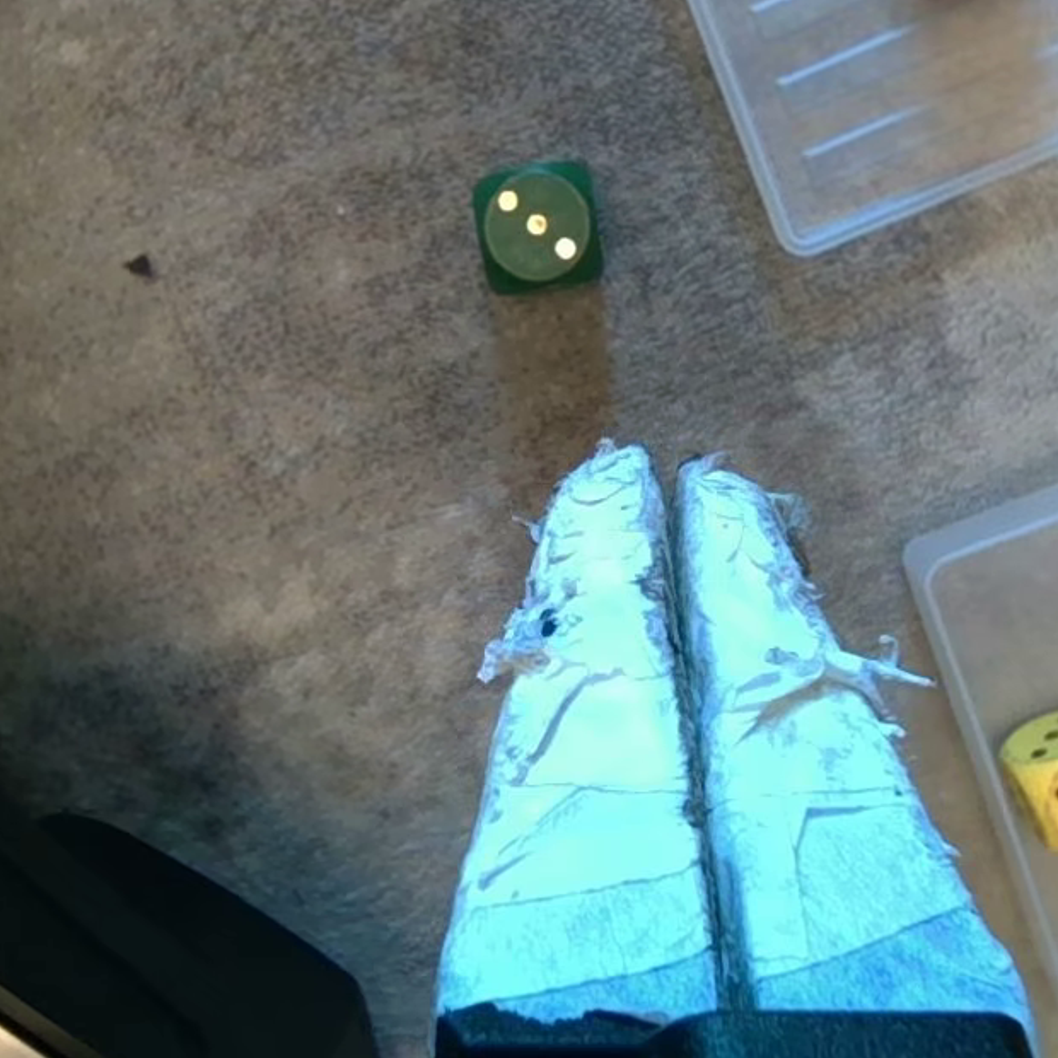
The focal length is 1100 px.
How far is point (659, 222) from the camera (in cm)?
49.7
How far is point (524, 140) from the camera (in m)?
0.491
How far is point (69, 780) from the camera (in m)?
0.553
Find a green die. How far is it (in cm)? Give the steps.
Pixel: (540, 239)
Endpoints: (527, 166), (547, 287)
Size in pixels = sqrt((547 - 527)^2 + (287 - 166)^2) = 123 px
Actual size ≈ 4.9 cm
Depth = focal length * actual size / size in pixels = 1100 * 4.9 / 123 = 43.8 cm
